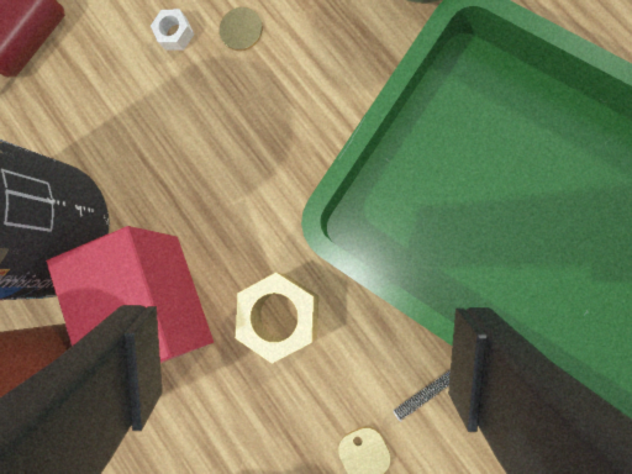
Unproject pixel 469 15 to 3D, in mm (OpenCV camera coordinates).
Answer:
(63, -91, 197)

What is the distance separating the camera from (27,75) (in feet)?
0.808

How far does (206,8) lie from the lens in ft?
0.770

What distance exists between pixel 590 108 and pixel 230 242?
0.544ft

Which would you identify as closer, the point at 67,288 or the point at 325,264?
the point at 67,288

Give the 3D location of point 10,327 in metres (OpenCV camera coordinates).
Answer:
(-0.149, 0.044, 0.235)

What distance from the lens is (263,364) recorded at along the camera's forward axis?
0.214 meters

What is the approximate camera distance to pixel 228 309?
0.219 metres

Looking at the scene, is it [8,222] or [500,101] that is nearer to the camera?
[8,222]

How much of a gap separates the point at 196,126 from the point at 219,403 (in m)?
0.129

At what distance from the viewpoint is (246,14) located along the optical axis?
9.02 inches

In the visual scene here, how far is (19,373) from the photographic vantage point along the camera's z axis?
0.162 metres

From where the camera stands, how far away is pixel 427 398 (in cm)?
19.7

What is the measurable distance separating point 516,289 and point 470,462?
7.4 cm

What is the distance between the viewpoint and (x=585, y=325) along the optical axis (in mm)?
193

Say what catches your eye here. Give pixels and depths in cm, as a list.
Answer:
- coin (241, 29): 22.9 cm
- bolt (422, 396): 19.7 cm
- block (131, 280): 17.9 cm
- tray (495, 188): 20.3 cm
- charger (25, 31): 23.1 cm
- nut (253, 321): 20.4 cm

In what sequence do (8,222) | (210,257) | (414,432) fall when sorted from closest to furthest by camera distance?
(8,222), (414,432), (210,257)

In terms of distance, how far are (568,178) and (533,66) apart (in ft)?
0.165
